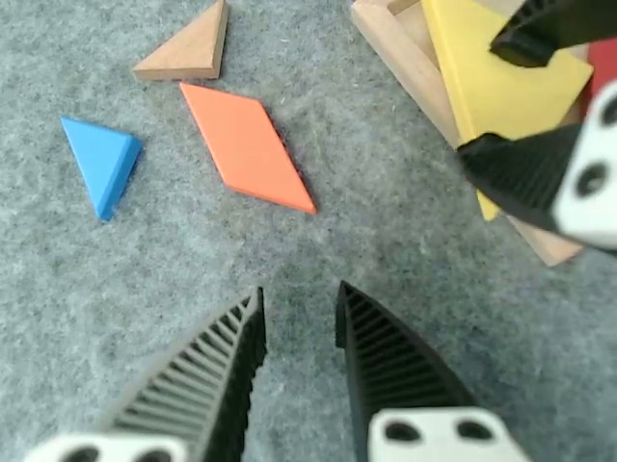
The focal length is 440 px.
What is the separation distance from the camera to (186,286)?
0.164 metres

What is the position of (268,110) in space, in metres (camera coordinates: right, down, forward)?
(-0.012, -0.046, 0.176)

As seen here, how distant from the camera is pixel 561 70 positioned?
15.2cm

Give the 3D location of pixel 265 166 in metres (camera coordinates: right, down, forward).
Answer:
(-0.012, -0.022, 0.165)

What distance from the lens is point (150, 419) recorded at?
8.1 centimetres

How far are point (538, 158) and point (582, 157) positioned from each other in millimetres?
14

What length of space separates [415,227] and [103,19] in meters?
0.158

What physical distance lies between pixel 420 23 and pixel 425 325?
118 millimetres

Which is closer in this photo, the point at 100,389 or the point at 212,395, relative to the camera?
the point at 212,395

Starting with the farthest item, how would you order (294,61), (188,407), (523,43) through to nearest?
(294,61) → (523,43) → (188,407)

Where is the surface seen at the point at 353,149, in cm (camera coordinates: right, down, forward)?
(2.1, -2.9, 16.9)

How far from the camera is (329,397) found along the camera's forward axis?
0.153 metres

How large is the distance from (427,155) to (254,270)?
0.078 metres

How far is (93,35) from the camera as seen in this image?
189 millimetres

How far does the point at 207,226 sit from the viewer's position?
168 mm

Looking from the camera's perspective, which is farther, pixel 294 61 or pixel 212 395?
pixel 294 61

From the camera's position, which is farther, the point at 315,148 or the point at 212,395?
the point at 315,148

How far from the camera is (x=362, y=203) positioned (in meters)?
0.164

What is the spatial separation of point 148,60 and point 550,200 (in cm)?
15.7

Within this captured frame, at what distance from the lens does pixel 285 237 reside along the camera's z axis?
16.4cm

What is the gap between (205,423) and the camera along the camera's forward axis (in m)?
0.079

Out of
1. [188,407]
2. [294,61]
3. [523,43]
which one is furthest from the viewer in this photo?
[294,61]

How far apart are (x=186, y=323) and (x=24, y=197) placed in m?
0.085
